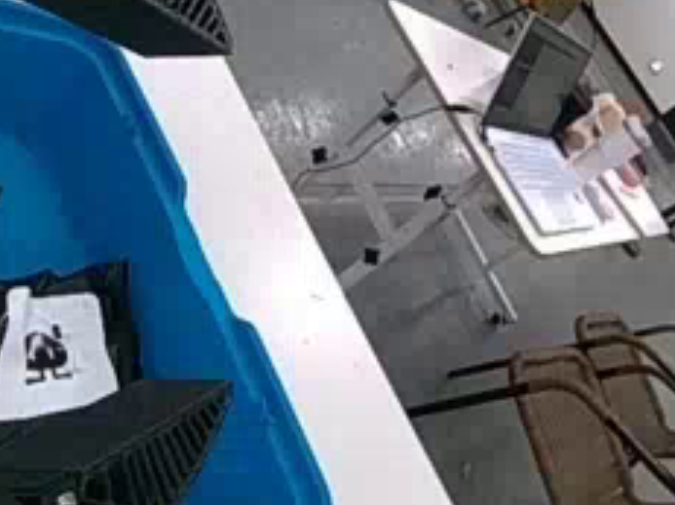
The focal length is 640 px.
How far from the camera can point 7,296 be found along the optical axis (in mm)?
331

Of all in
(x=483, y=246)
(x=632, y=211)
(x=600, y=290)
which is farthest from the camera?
(x=600, y=290)

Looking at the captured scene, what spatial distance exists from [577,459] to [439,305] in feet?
2.76

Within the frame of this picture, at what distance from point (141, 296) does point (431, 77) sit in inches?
35.86

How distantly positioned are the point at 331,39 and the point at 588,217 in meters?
1.69

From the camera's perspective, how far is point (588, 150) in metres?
1.51

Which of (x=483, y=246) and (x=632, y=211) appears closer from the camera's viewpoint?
(x=632, y=211)

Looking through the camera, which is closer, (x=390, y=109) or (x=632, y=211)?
(x=390, y=109)

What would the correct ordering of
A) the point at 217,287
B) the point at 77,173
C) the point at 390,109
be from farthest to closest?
the point at 390,109
the point at 77,173
the point at 217,287

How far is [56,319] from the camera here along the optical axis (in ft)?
1.13

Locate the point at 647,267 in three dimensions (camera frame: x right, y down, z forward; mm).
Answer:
(2313, 119, 4448)

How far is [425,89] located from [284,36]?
91.0 cm

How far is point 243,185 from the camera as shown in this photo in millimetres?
543

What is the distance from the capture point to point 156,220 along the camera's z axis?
0.38 meters

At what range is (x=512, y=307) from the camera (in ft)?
7.62

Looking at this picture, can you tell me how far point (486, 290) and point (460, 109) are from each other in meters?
1.40

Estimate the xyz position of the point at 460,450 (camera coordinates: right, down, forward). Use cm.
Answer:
(35.2, 56.5, 180.6)

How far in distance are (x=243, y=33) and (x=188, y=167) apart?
1.91 m

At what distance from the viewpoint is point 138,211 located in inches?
15.19

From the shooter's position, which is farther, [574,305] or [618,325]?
[574,305]

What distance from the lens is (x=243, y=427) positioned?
34.8 cm

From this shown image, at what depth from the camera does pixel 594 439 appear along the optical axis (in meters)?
1.49

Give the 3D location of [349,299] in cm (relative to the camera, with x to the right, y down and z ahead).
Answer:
(4.0, 13.0, 183.4)
